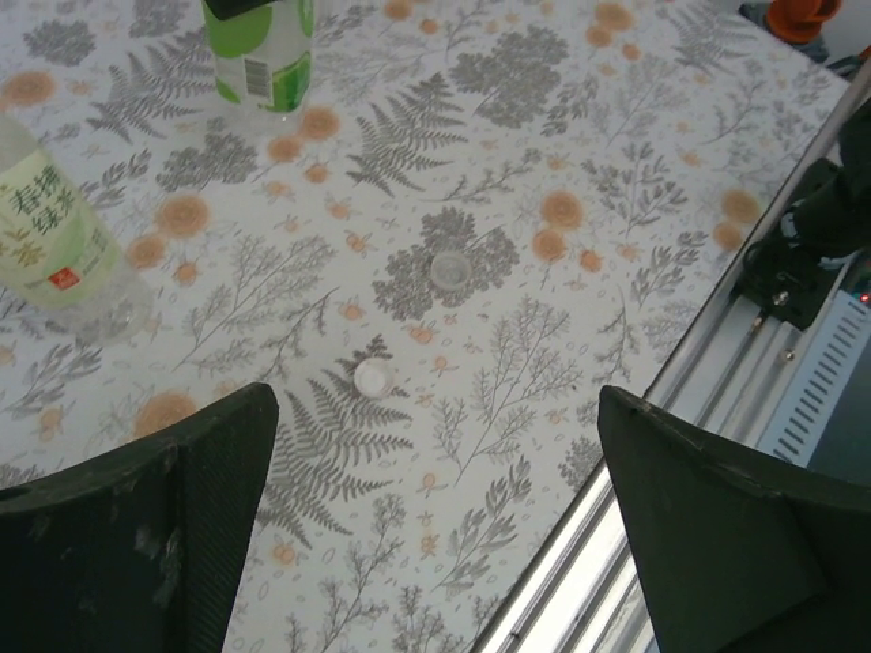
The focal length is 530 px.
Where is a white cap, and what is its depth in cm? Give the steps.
Position in the image: (373, 374)
Edge pixels: (374, 358), (374, 397)
Size in pixels = 397 - 358 = 39 px
Real size ≈ 2.9 cm
Depth = focal length × real size / size in pixels = 530 × 2.9 / 39 = 39.4 cm
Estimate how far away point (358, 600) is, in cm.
34.5
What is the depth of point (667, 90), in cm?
55.9
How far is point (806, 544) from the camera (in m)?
0.068
